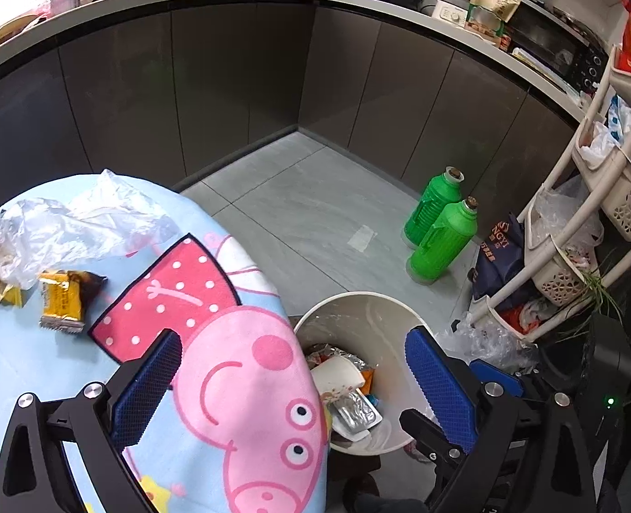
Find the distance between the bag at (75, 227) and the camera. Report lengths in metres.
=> ~0.150 metres
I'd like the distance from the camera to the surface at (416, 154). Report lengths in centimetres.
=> ~109.9 centimetres
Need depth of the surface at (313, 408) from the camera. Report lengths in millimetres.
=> ~173 millimetres
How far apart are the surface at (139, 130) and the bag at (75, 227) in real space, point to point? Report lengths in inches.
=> ~29.3 inches
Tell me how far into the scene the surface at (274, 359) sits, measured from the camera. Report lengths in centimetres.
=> ~18.5 centimetres
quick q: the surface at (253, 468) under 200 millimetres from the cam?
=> Yes
